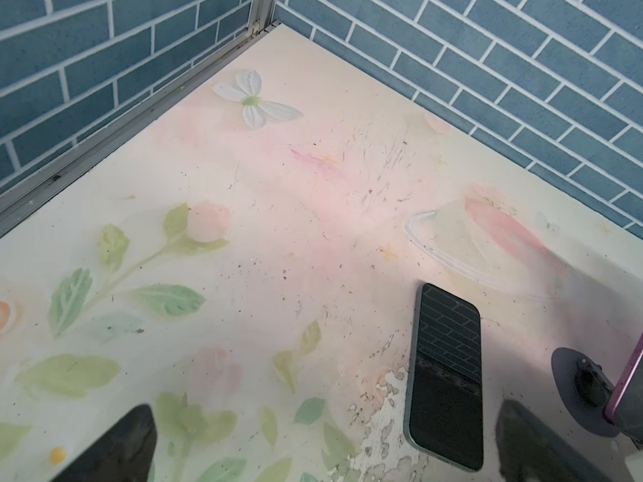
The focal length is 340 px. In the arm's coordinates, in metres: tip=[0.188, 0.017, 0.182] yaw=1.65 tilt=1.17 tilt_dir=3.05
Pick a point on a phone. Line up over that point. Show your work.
Phone: pixel (444, 399)
Where the gripper would land: (217, 476)
Offset right in the picture ≈ 0.186 m
Offset up in the picture ≈ 0.053 m
Picture right, in the arm's axes = (cos(yaw), sin(yaw)) = (cos(1.65), sin(1.65)) = (-0.079, 0.997)
Picture up, in the arm's axes = (-sin(yaw), cos(yaw)) = (-0.997, -0.079)
Move = offset right × picture right + offset up × picture up = 0.186 × (-0.079, 0.997) + 0.053 × (-0.997, -0.079) = (-0.068, 0.181) m
Goal = tip + move = (0.188, 0.017) + (-0.068, 0.181) = (0.120, 0.198) m
Length of the move = √((-0.068)² + 0.181²) = 0.193 m
Lined up to begin with (within 0.02 m)? 0.193 ≥ 0.02, so no
